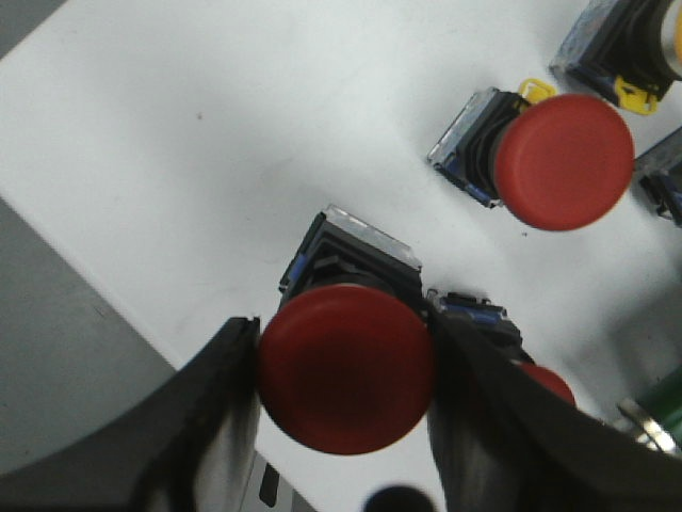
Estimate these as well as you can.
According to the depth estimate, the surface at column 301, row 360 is 11 cm from the camera.
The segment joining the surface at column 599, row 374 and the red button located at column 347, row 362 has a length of 19 cm.
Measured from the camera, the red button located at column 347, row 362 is 11 cm away.
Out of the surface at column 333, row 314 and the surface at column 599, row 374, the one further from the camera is the surface at column 599, row 374.
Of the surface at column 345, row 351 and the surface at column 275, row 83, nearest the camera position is the surface at column 345, row 351.
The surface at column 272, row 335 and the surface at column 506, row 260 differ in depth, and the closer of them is the surface at column 272, row 335.
